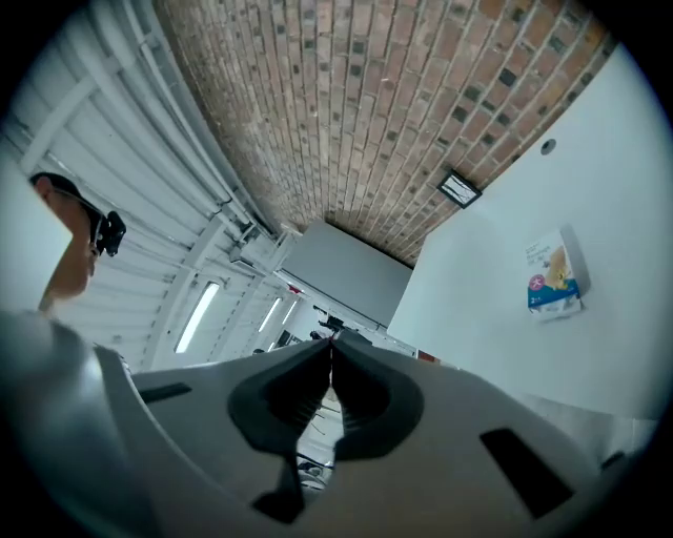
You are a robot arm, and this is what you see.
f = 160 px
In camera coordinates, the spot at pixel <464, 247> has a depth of 46 cm.
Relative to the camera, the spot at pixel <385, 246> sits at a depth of 125 cm.
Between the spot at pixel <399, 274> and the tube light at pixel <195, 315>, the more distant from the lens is the tube light at pixel <195, 315>.
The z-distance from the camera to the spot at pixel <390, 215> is 91 cm.
